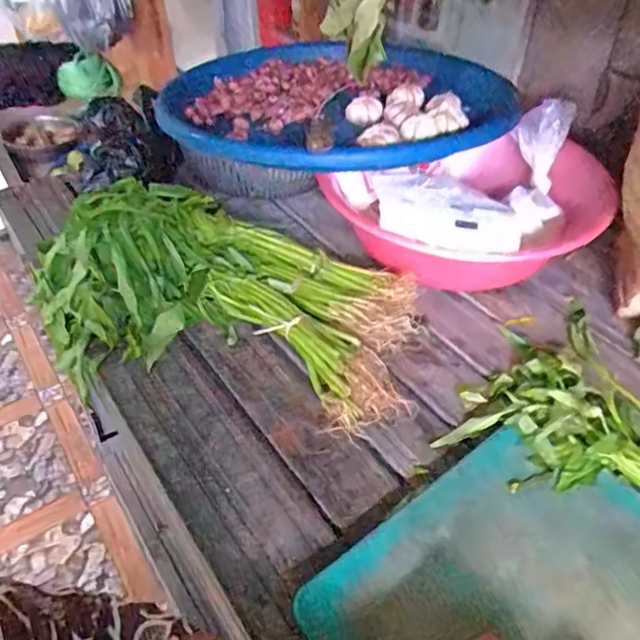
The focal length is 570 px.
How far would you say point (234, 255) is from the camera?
0.692 m

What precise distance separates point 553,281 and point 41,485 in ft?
4.672

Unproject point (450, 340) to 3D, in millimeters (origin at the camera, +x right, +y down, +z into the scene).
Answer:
(151, 23, 658)

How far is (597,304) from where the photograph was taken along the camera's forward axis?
2.349ft

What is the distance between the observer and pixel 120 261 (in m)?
0.647

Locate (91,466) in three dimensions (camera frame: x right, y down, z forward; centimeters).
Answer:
(-62.6, 40.2, 155.8)

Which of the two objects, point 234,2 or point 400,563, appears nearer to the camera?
point 400,563

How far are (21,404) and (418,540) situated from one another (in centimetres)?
160.6

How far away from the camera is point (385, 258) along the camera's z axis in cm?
68.1

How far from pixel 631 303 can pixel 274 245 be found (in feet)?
1.432

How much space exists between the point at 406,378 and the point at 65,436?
1.324 m

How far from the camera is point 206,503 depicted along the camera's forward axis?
49.8 cm

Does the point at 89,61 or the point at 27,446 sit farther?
the point at 89,61

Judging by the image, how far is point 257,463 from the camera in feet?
1.744

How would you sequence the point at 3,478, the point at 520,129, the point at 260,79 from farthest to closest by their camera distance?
the point at 3,478 > the point at 260,79 > the point at 520,129

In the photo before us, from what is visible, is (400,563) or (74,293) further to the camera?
(74,293)

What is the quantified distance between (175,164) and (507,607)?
0.656 m

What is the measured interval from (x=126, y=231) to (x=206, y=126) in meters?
0.226

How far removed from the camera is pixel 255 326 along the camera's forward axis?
2.132 ft

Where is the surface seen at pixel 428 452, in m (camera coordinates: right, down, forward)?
(0.104, 0.128, 0.548)

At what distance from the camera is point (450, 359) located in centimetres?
63.7

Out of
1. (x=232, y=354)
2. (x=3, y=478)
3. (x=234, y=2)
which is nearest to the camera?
(x=232, y=354)

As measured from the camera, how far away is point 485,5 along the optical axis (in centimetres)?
104.9
